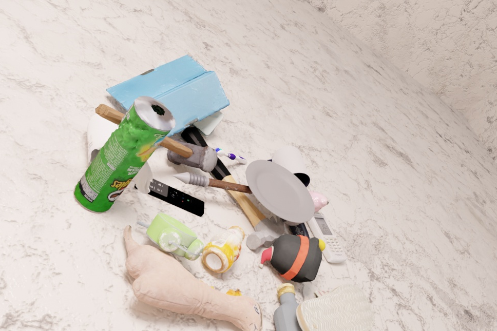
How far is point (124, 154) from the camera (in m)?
0.72
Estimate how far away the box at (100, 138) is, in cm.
86.6
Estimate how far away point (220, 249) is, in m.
0.86
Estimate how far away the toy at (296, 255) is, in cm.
97.0
